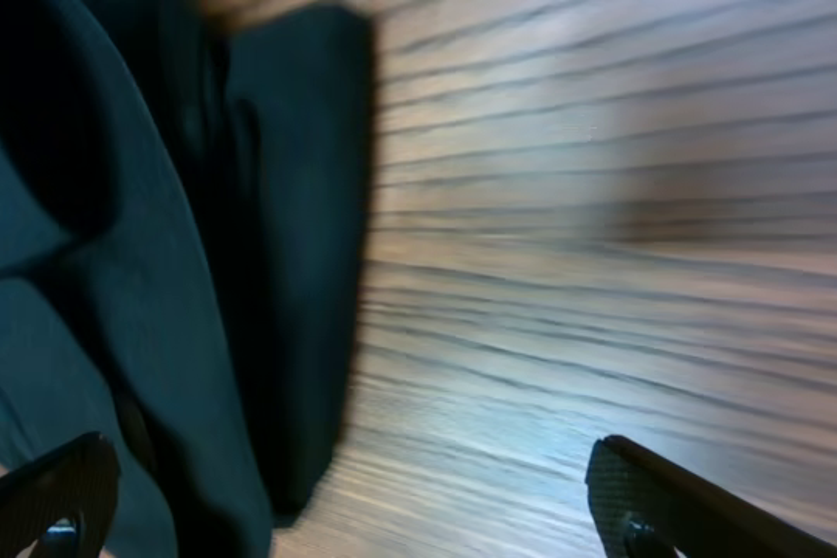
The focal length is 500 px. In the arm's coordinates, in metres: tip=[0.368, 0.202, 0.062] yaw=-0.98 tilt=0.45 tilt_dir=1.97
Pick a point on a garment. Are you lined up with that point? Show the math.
Garment: pixel (117, 157)
Going straight down, the gripper lands at: (454, 317)
Error right in the picture ≈ -0.081 m
Error up in the picture ≈ 0.050 m
Picture right, in the arm's axes = (cos(yaw), sin(yaw)) = (cos(-0.98), sin(-0.98)) = (0.557, -0.830)
Picture up, in the arm's axes = (-sin(yaw), cos(yaw)) = (0.830, 0.557)
Move = error right × picture right + error up × picture up = -0.081 × (0.557, -0.830) + 0.050 × (0.830, 0.557) = (-0.004, 0.095) m
Goal = tip + move = (0.368, 0.202) + (-0.004, 0.095) = (0.364, 0.297) m
Length of the move = √((-0.004)² + 0.095²) = 0.095 m
Lined up (within 0.02 m)? 0.095 ≥ 0.02, so no
